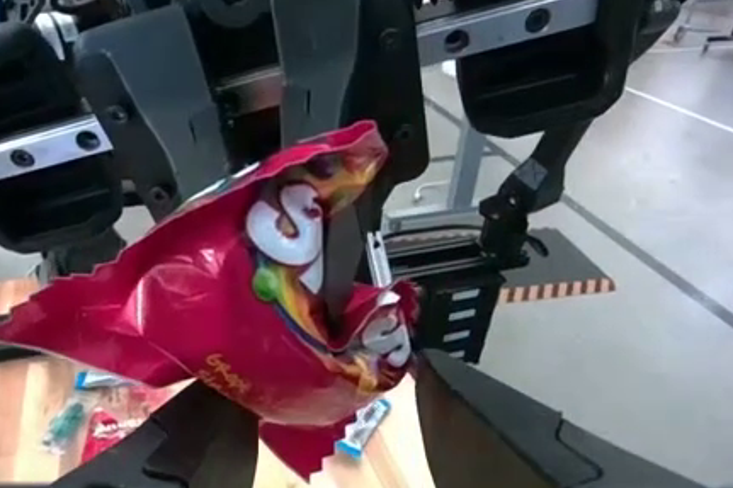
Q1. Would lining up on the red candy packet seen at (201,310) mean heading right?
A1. no

